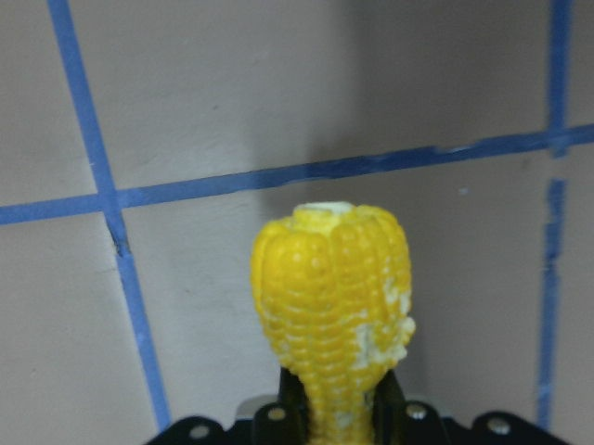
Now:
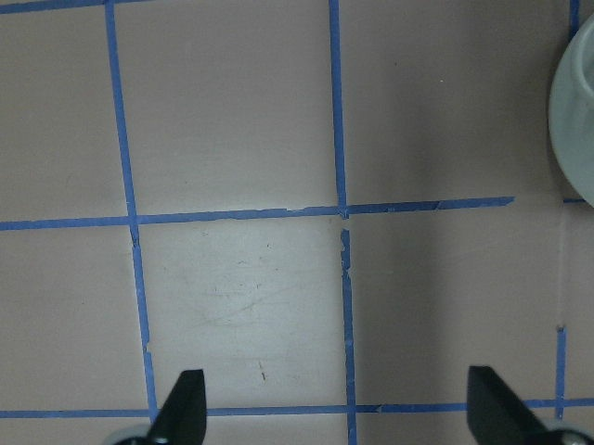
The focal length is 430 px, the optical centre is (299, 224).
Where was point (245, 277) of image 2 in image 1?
hidden
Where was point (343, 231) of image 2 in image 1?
[553, 184]
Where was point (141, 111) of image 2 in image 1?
out of view
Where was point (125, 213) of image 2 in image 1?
[92, 189]
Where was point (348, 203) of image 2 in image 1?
[568, 124]
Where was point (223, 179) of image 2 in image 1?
[296, 94]
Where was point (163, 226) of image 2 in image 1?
[176, 208]
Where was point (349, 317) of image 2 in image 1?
[552, 346]
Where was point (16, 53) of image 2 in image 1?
out of view
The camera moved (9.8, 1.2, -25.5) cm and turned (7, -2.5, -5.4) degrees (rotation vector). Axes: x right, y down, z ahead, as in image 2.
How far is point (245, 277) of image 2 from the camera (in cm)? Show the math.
In image 1: hidden, so can't triangulate
Depth: about 49.5 cm
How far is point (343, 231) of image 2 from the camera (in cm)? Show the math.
In image 1: (553, 184)
Lens distortion: small
Without the rotation = (553, 184) rotated by (-7, 2.5, 5.4) degrees = (579, 262)
Disparity in x = 579 - 343 = 236 px
Pixels from centre = 579 - 299 = 280 px
Depth = (focal length * move right - pixels from centre * move ahead) / disparity = (430 * 9.8 - 280 * (-25.5)) / 236 = (4214 - (-7140)) / 236 = 11354 / 236 = 48.1 cm
